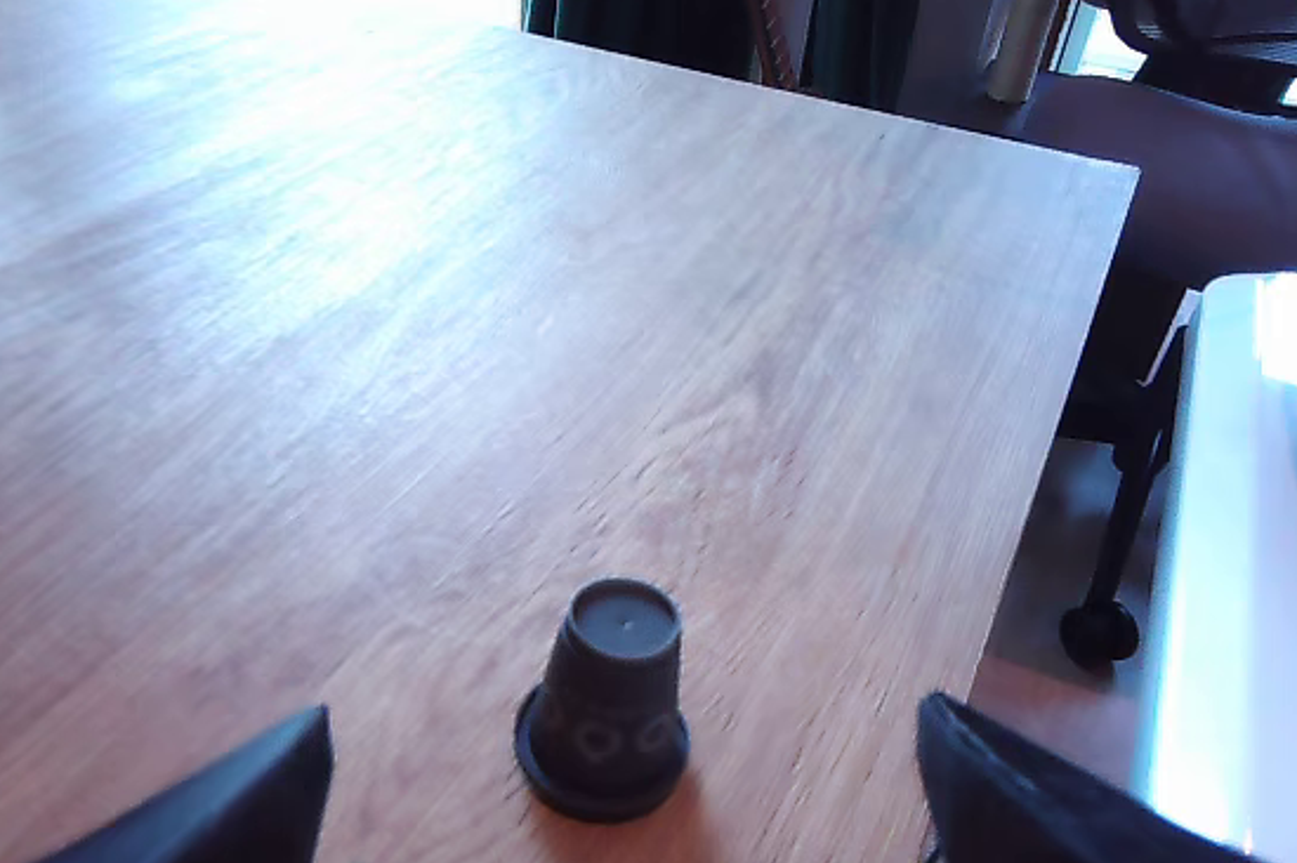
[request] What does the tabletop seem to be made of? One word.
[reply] Wood
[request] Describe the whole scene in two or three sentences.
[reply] A light, grained tabletop fills most of the view, with bright light reflecting off its far left side. A small dark cup-shaped object stands near the front, between the two dark fingers of a gripper. Beyond the table's right edge are part of an office chair and a pale, shiny surface, with dark curtains at the back.
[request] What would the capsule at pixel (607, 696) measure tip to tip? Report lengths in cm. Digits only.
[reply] 4.8
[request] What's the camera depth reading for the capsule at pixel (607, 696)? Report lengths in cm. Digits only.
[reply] 19.9
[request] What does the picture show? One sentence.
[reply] A small dark cup-shaped object with a wide rim at its base sits on a table between two dark gripper fingers.
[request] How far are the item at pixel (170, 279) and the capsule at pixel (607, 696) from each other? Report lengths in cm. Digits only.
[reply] 25.0
